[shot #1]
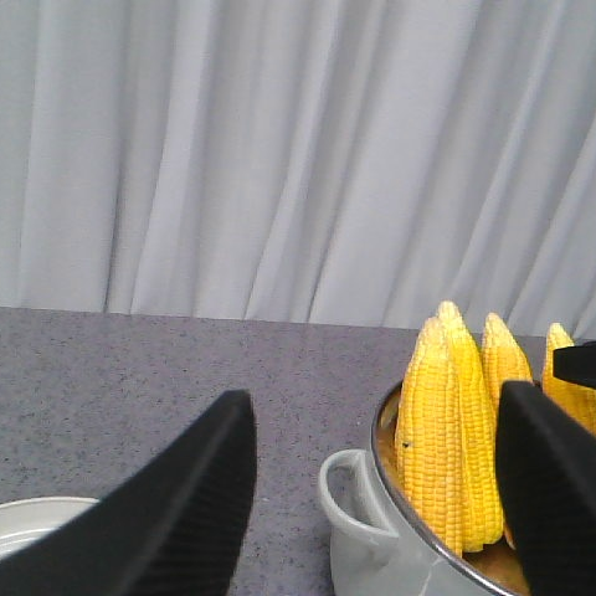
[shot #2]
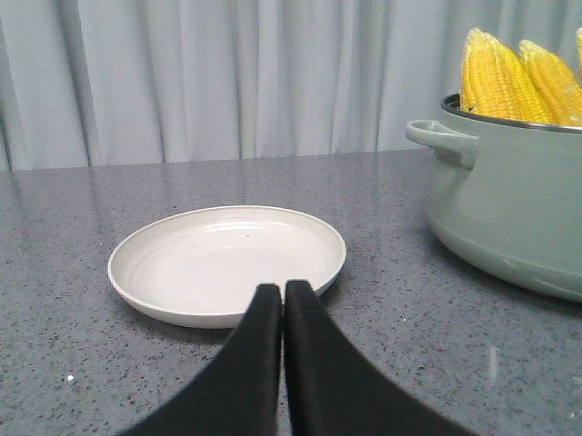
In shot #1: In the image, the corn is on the right.
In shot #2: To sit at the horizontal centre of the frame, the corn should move left.
